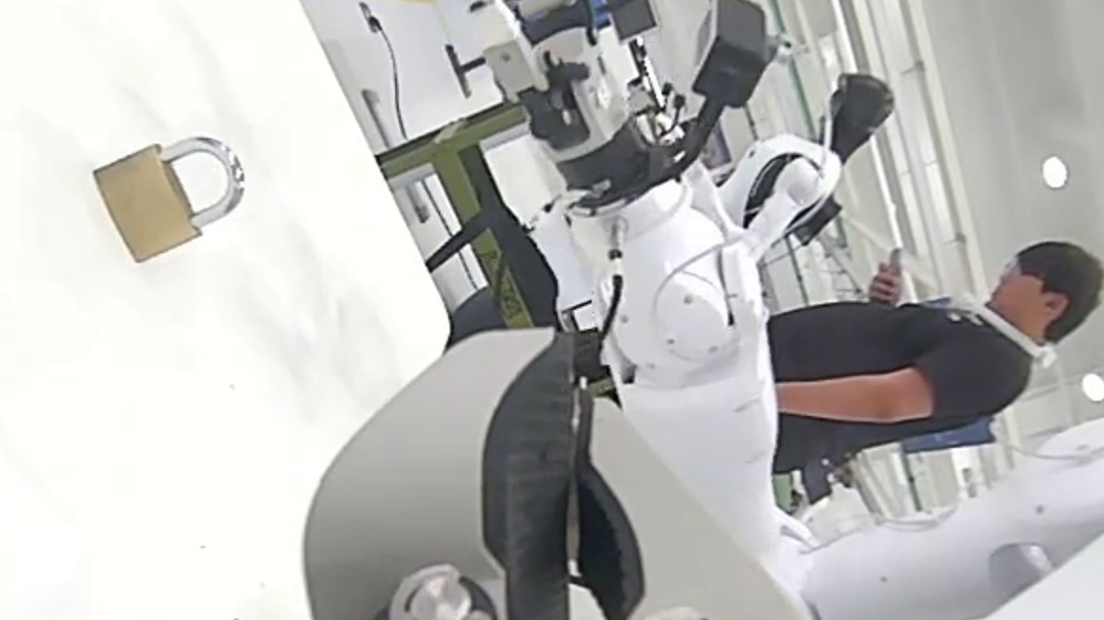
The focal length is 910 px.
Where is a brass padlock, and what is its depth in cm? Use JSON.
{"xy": [144, 191], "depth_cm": 40.1}
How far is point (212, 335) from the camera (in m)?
0.458
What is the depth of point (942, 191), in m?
5.822
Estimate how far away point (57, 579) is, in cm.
30.3
